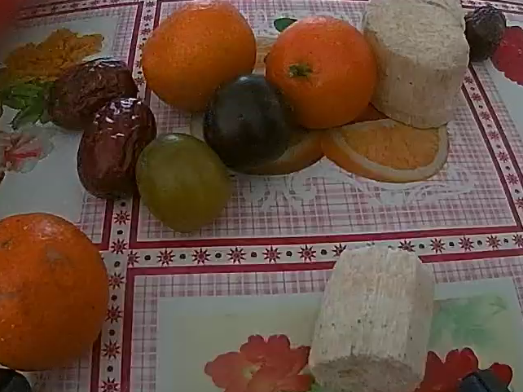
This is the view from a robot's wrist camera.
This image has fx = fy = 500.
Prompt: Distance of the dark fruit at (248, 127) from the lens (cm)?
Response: The distance from the camera to the dark fruit at (248, 127) is 12.9 centimeters.

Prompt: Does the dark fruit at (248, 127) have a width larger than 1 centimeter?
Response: Yes

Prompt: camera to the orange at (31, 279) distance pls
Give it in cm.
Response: Along the camera's viewing axis, the orange at (31, 279) is 9.6 centimeters out.

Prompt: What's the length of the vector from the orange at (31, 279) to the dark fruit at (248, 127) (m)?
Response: Between the orange at (31, 279) and the dark fruit at (248, 127), the distance is 0.066 meters.

